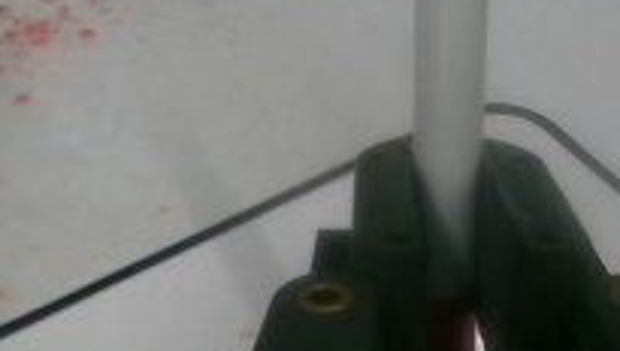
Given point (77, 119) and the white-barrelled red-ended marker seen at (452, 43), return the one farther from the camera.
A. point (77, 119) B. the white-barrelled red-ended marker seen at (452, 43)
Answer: A.
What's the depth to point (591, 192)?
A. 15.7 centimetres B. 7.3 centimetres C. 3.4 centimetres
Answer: A.
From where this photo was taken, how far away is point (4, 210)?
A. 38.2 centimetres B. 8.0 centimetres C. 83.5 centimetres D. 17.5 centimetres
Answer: D.
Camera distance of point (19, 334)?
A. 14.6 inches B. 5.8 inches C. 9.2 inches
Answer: B.
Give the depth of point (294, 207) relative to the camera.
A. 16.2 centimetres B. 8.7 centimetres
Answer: A.
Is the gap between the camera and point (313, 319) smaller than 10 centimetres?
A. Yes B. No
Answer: A.
